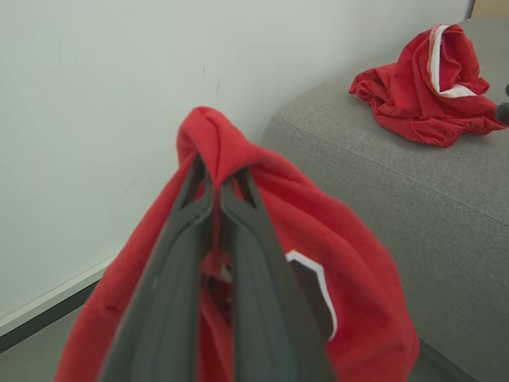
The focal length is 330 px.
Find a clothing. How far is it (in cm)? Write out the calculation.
Position in the image: (421, 91)
Opposite edges: (403, 49), (442, 146)
Span in pixels = √((442 - 403)² + (146 - 49)²) = 105 px
Physical span ≈ 14.0 cm
Distance from the camera = focal length · physical span / span in pixels = 330 · 14.0 / 105 = 44.0 cm
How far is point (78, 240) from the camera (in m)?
0.577
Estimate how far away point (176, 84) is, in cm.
58.0
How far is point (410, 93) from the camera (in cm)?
43.8
